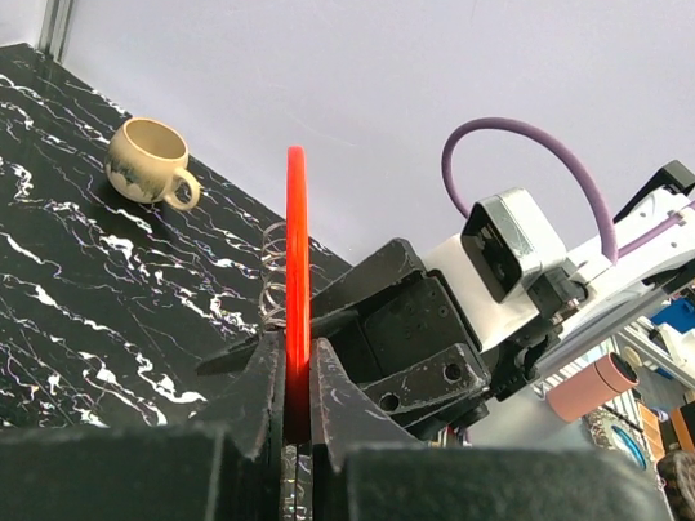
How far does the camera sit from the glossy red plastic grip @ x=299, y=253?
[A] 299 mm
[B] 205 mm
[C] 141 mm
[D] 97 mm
C
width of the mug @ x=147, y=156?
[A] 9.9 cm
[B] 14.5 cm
A
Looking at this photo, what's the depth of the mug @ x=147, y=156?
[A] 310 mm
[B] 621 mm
B
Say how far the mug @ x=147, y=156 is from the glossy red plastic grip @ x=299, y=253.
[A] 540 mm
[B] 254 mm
A
